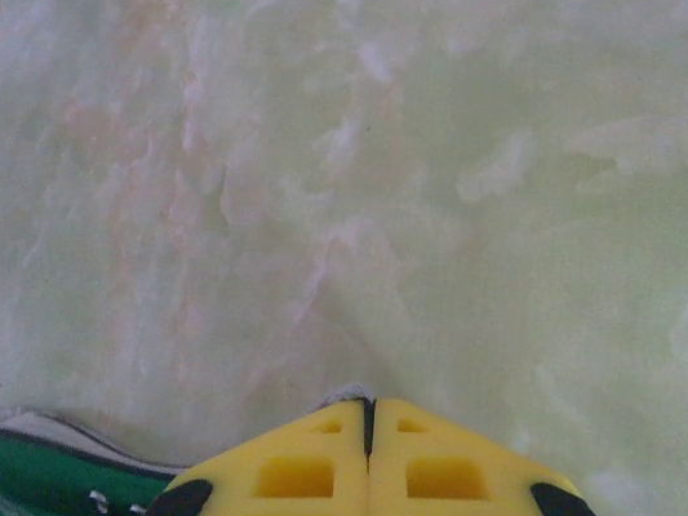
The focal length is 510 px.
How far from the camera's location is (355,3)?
189 millimetres

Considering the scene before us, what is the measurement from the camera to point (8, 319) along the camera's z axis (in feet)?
0.815

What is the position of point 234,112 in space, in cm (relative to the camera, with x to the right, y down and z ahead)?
(-4.5, -6.0, 20.7)

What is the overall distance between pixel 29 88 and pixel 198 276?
0.211 m

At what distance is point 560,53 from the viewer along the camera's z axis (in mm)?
142

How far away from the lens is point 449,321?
13.8 centimetres

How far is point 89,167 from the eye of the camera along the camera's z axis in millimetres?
250

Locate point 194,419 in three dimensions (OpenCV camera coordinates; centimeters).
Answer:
(-5.0, 5.4, 17.4)

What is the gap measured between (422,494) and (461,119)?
113 millimetres

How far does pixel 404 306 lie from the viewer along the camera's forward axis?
0.146 metres

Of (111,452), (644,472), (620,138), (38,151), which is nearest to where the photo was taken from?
(644,472)

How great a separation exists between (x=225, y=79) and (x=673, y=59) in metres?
0.166

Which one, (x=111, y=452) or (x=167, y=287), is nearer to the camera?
(x=111, y=452)

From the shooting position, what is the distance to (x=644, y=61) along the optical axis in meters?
0.129

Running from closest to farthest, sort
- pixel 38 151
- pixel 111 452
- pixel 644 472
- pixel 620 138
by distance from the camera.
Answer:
pixel 644 472 < pixel 620 138 < pixel 111 452 < pixel 38 151

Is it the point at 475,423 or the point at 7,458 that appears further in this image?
the point at 7,458

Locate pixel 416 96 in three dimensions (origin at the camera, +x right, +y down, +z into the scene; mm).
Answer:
(24, -53, 164)

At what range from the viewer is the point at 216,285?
0.610 feet

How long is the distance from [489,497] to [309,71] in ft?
0.549

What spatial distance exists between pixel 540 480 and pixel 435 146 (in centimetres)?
11.1

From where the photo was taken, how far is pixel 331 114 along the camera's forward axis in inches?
7.11

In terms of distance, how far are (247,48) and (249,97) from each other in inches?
1.05

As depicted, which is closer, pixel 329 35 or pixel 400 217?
pixel 400 217
